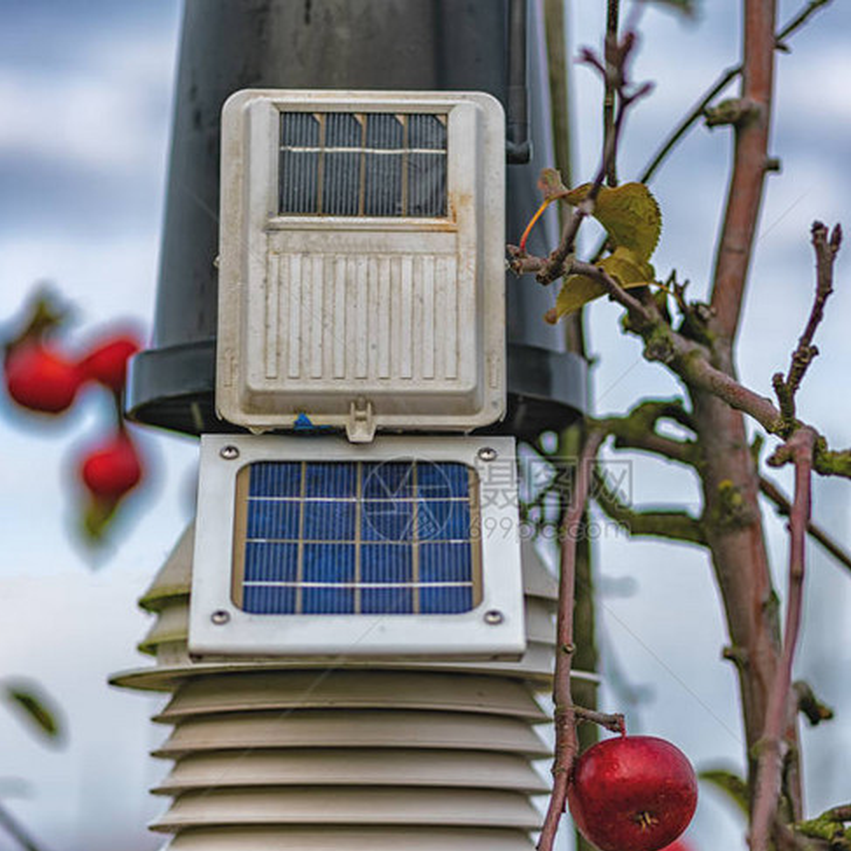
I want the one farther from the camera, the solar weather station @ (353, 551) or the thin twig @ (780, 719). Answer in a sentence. In terms of distance to the camera, between the solar weather station @ (353, 551) and the thin twig @ (780, 719) the larger belongs to the solar weather station.
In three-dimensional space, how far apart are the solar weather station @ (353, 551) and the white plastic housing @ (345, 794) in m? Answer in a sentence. The straight-line distance between the solar weather station @ (353, 551) and the white plastic housing @ (345, 794) is 0.141 meters.
